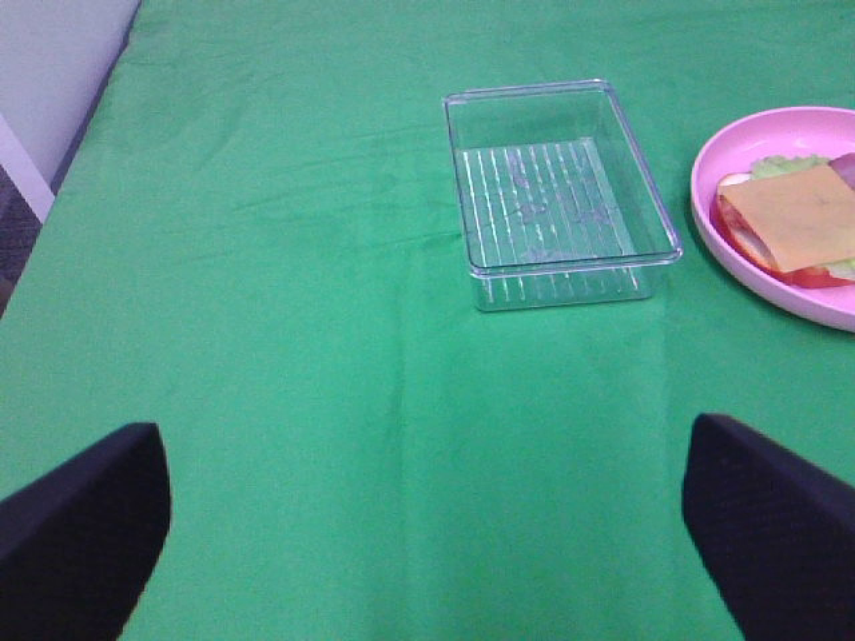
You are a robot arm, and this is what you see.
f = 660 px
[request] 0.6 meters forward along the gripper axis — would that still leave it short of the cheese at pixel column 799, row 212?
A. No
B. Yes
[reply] A
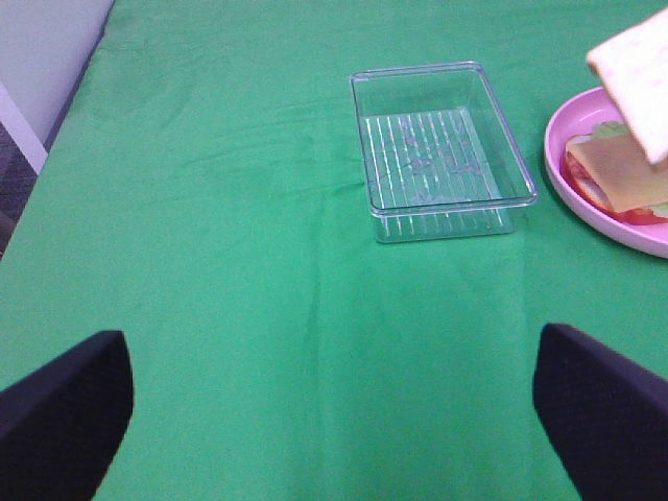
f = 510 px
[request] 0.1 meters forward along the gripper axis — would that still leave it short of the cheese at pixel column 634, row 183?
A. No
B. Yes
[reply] B
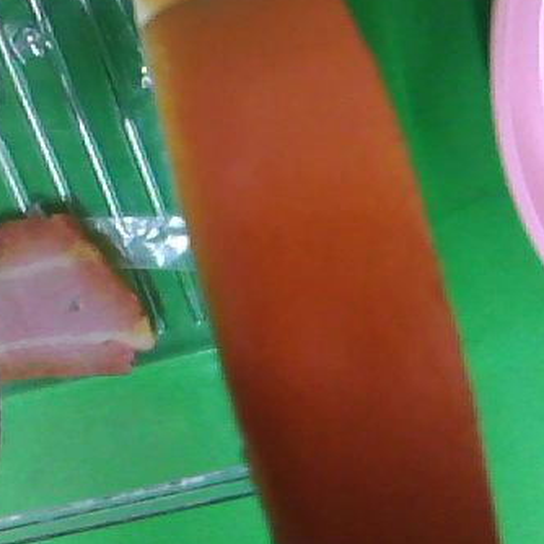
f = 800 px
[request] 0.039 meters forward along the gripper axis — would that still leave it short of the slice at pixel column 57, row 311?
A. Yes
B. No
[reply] A
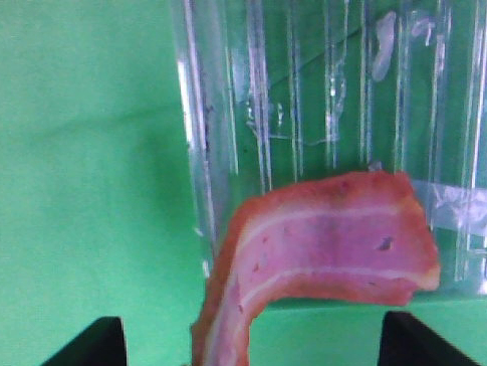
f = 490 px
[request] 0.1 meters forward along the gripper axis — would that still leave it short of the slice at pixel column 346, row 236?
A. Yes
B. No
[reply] B
